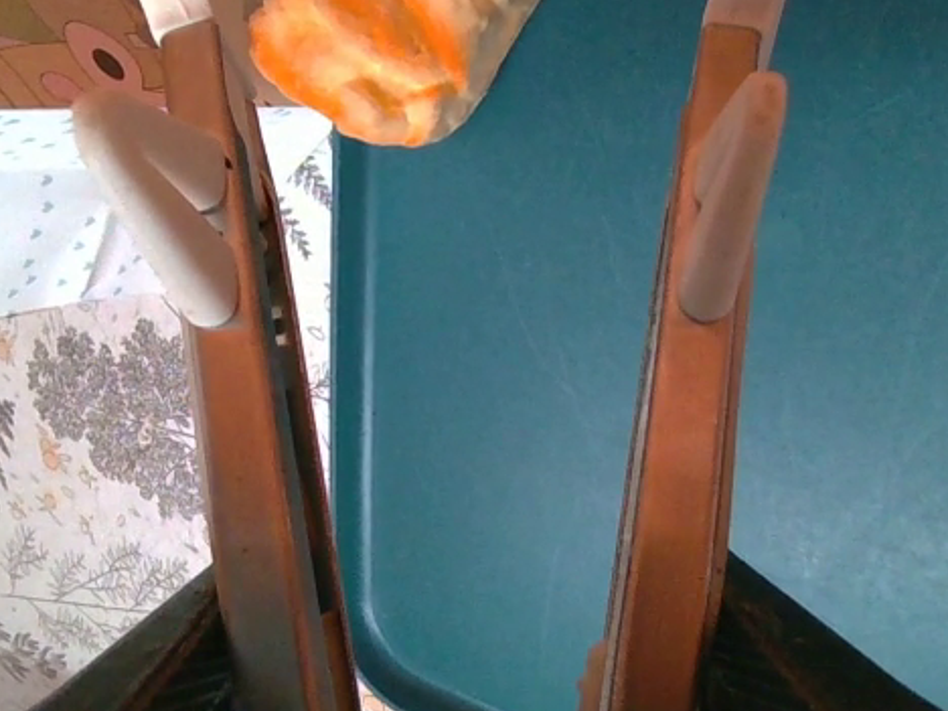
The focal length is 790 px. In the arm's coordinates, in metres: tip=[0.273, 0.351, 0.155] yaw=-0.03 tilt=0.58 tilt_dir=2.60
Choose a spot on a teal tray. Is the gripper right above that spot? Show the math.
Teal tray: pixel (942, 337)
Going straight down, the gripper lands at: (473, 587)
Error right in the picture ≈ 0.051 m
Error up in the picture ≈ 0.010 m
Picture right, in the arm's axes = (cos(yaw), sin(yaw)) = (cos(-0.03), sin(-0.03)) = (1.000, -0.030)
Picture up, in the arm's axes = (-sin(yaw), cos(yaw)) = (0.030, 1.000)
Move = error right * picture right + error up * picture up = 0.051 * (1.000, -0.030) + 0.010 * (0.030, 1.000) = (0.051, 0.008) m
New position = tip + move = (0.273, 0.351) + (0.051, 0.008) = (0.324, 0.359) m
Length of the move = sqrt(0.051^2 + 0.008^2) = 0.052 m
Lined up (within 0.02 m)? 0.052 >= 0.02, so no
